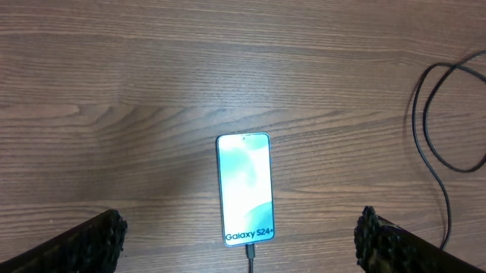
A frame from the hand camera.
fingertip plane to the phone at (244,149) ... 23.4 cm
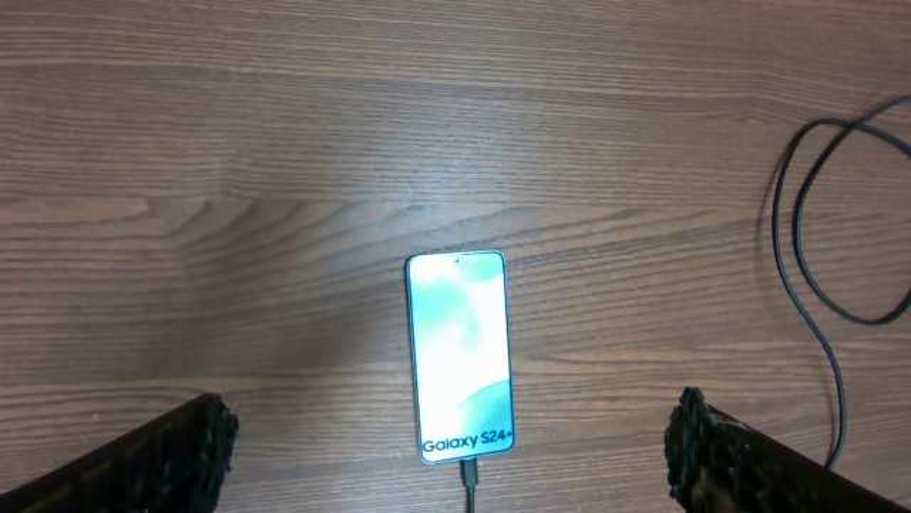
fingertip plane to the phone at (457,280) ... 23.4 cm
